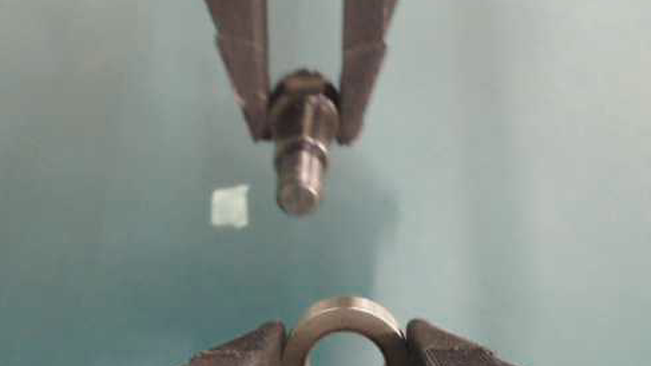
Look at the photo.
**What's the grasp width for the tape scrap seen at <230, 207>? Use inches.**
roughly 0.5 in

**What's the camera's distance to the washer seen at <346, 365>? Use inches.**
roughly 10.3 in

**Along the viewing direction, how far away is the tape scrap seen at <230, 207>? Use inches.**
roughly 11.2 in

